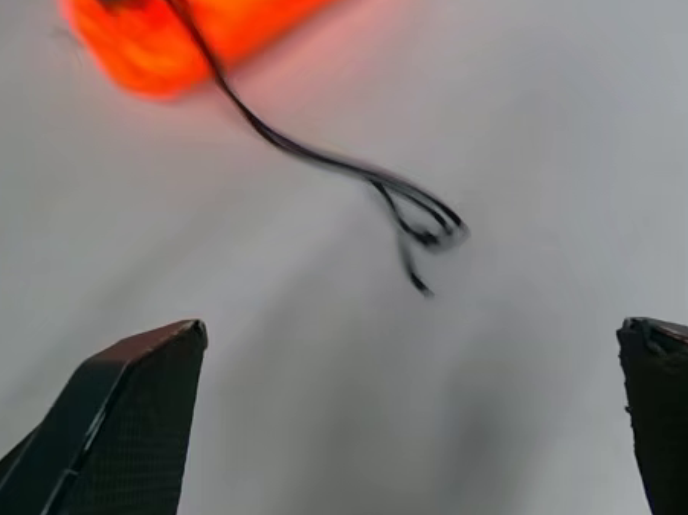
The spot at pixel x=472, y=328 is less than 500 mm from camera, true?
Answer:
Yes.
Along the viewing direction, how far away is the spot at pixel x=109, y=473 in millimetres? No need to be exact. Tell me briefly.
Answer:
Maybe 65 mm.
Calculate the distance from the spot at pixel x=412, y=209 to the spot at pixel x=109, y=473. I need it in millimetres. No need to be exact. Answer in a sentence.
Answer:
I'd say 177 mm.
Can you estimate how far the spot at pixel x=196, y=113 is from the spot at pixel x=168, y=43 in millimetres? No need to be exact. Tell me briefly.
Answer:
Around 30 mm, point to point.
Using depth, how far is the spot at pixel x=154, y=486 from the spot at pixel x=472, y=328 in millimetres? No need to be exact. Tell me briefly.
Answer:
~139 mm
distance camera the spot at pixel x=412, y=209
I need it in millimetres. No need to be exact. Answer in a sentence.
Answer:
The spot at pixel x=412, y=209 sits about 229 mm away.
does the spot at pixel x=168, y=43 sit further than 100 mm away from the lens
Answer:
Yes.
